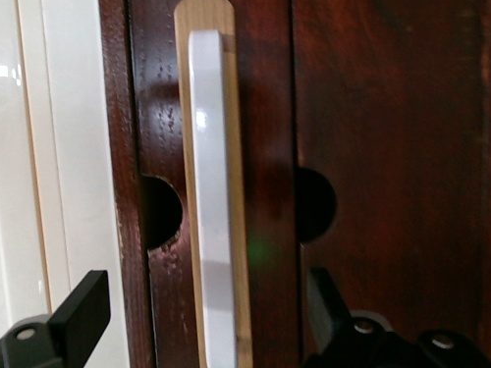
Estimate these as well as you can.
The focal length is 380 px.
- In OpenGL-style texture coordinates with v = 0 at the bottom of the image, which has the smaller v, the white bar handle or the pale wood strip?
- The white bar handle.
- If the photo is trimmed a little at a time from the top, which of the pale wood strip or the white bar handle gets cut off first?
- The pale wood strip.
